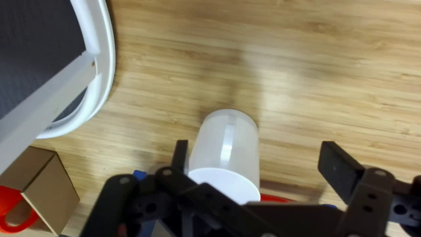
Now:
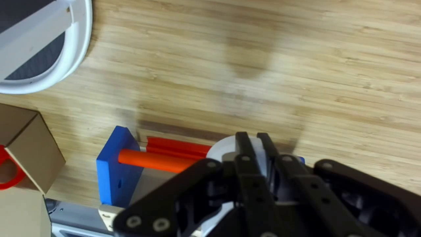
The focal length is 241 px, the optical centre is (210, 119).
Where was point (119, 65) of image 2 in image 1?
[139, 109]
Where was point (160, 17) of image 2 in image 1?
[183, 65]
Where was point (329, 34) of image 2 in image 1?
[363, 81]
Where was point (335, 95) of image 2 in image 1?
[369, 140]
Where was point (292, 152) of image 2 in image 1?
[320, 197]
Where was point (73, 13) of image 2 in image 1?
[97, 66]
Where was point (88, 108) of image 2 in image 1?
[106, 149]
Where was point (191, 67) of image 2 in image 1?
[214, 112]
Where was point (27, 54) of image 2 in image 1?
[52, 115]
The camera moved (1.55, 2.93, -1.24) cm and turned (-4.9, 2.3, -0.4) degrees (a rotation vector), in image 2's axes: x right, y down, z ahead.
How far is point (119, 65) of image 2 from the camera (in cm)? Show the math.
In image 1: (139, 109)
Lens distortion: small
Corrected for the turn = (139, 109) rotated by (4.9, -2.3, 0.4) degrees = (128, 87)
Disparity in y = 87 - 65 = 22 px
Pixels from centre = 87 - 119 = -32 px
Depth = (focal length * move down - pixels from centre * move ahead) / disparity = (241 * 2.93 - (-32) * (-1.24)) / 22 = (706.13 - 39.68) / 22 = 666.45 / 22 = 30.3 cm
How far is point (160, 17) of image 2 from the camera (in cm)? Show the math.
In image 1: (183, 65)
Lens distortion: small
Corrected for the turn = (183, 65) rotated by (4.9, -2.3, 0.4) degrees = (173, 42)
Disparity in y = 42 - 17 = 25 px
Pixels from centre = 42 - 119 = -77 px
Depth = (focal length * move down - pixels from centre * move ahead) / disparity = (241 * 2.93 - (-77) * (-1.24)) / 25 = (706.13 - 95.48) / 25 = 610.65 / 25 = 24.4 cm
